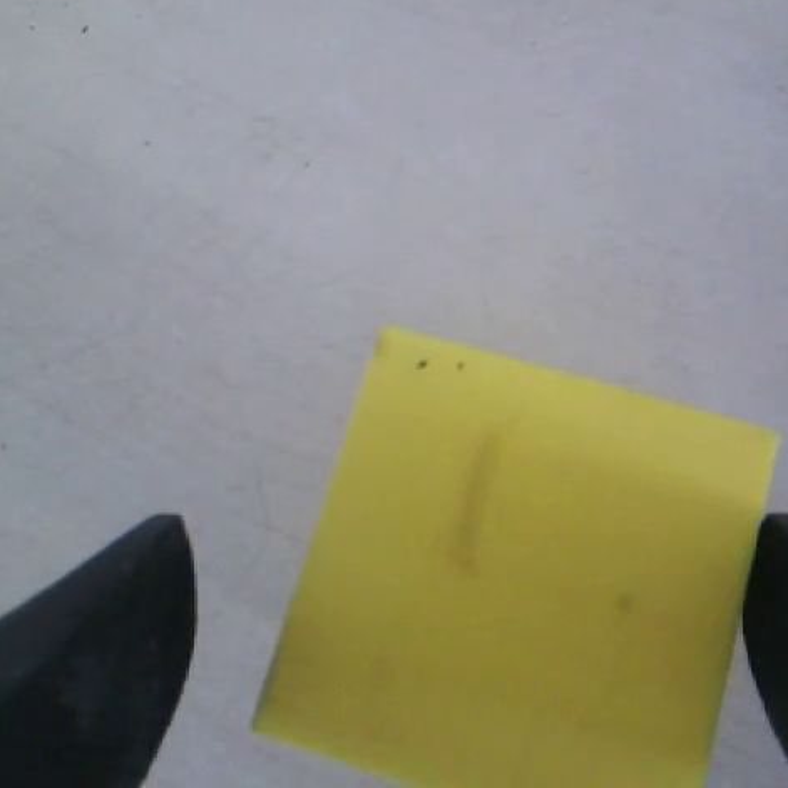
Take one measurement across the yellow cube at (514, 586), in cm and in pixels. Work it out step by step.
Physical size ≈ 5.7 cm
Edge pixels: (316, 532), (731, 645)
Apparent size = √((731 - 316)² + (645 - 532)²) = 430 px
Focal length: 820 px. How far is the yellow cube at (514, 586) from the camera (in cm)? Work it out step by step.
Depth = focal length × physical size / apparent size = 820 × 5.7 / 430 = 10.9 cm
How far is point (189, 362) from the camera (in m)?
0.186
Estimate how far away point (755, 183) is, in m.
0.183
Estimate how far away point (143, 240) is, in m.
0.194
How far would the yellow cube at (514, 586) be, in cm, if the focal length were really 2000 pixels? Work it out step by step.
Depth = focal length × physical size / apparent size = 2000 × 5.7 / 430 = 26.5 cm
